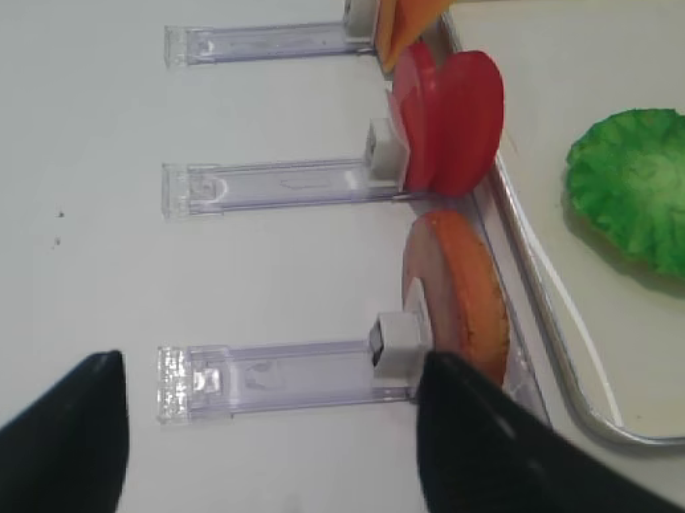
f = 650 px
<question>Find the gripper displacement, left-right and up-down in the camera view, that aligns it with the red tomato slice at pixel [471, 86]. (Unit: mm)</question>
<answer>Right: 110 mm, up: 12 mm.</answer>
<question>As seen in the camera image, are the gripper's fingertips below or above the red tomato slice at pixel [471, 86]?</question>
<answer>Below.</answer>
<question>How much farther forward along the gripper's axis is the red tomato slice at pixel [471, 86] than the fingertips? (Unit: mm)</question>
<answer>About 249 mm.</answer>
